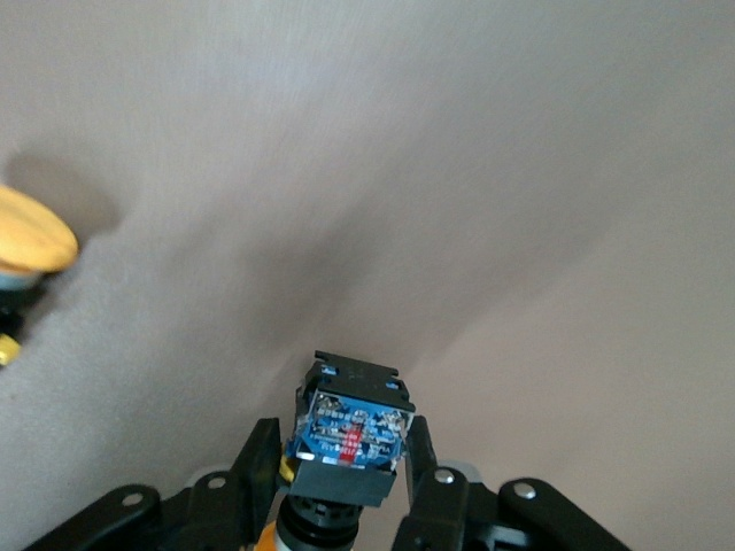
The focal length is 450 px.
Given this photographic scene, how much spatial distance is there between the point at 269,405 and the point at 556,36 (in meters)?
0.19

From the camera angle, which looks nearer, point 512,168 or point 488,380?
point 512,168

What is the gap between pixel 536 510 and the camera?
3.92 inches

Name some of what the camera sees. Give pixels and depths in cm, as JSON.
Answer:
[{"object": "yellow-capped switch", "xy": [351, 435], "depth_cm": 13.8}]

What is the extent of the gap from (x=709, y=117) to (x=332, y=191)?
0.18 metres

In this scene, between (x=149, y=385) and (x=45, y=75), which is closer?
(x=45, y=75)

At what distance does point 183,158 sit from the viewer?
15.8cm

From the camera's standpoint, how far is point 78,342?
168 mm

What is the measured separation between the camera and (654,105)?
19.3cm

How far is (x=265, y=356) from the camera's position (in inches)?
7.33

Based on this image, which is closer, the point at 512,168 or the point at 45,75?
the point at 45,75

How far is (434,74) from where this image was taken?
16.9 centimetres

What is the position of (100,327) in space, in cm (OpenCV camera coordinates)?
(-10.3, 1.9, 16.8)

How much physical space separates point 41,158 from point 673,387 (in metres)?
0.31

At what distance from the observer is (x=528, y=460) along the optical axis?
0.774 feet

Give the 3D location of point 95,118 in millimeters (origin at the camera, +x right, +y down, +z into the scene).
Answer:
(-93, -54, 149)

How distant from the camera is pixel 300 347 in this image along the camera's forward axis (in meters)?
0.19

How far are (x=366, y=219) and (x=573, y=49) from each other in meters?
0.11
